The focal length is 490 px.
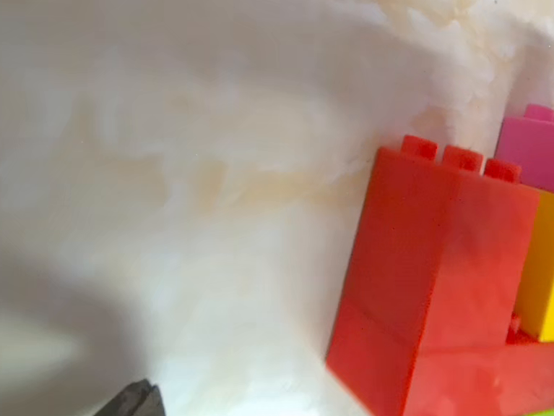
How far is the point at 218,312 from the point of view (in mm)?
122

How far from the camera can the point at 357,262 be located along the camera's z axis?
133 mm

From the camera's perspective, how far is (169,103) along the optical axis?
0.105 m

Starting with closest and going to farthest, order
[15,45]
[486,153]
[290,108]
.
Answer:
[15,45]
[290,108]
[486,153]

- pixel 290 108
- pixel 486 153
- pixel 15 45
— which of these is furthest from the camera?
pixel 486 153

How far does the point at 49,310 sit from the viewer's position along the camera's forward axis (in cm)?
10.7

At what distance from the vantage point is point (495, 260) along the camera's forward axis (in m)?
0.117

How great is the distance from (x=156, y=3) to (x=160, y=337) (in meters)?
0.066

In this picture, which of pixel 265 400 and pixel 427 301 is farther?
pixel 265 400

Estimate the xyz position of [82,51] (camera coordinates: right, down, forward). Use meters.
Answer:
(-0.035, -0.028, 0.097)

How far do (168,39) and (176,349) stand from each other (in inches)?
2.50

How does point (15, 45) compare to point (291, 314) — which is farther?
point (291, 314)

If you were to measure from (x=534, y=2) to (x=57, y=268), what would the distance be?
15.2cm

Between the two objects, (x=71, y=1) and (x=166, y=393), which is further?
(x=166, y=393)

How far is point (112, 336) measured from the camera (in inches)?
4.46

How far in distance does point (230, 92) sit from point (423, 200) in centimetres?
5.1

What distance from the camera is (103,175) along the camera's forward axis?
4.10 inches

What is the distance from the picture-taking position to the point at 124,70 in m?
0.100

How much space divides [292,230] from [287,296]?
0.053ft

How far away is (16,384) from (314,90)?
0.081 meters

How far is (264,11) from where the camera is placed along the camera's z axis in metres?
0.108

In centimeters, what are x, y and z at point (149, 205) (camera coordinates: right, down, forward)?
(-2.5, -0.1, 10.9)

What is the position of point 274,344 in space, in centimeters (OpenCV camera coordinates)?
(0.1, 3.1, 13.1)
